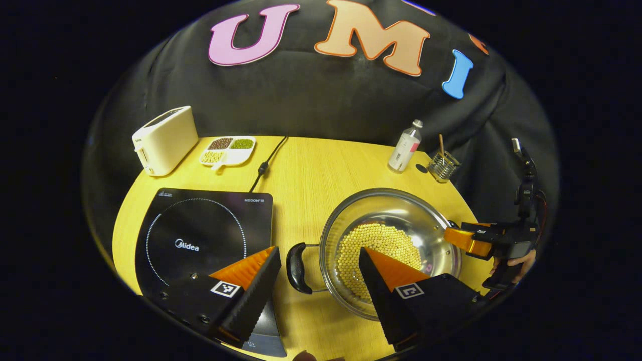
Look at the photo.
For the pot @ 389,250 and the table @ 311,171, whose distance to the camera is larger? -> table
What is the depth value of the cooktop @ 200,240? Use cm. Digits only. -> 16.8
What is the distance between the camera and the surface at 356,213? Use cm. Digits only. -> 26.3
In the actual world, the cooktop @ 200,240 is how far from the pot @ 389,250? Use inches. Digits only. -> 12.1
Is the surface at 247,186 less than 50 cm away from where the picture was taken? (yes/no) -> Yes.
